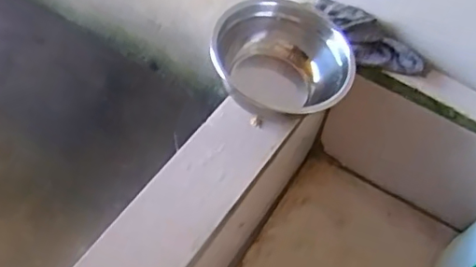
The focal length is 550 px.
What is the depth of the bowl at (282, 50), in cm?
74.8
